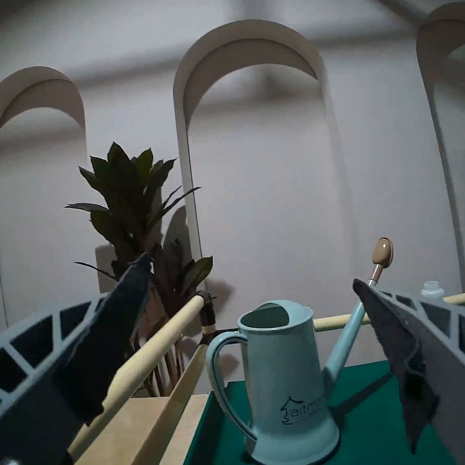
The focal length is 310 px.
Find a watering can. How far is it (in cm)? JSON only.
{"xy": [291, 433], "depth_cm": 38.8}
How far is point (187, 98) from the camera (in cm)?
178.2
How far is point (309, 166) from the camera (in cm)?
171.8
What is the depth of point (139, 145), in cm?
155.6
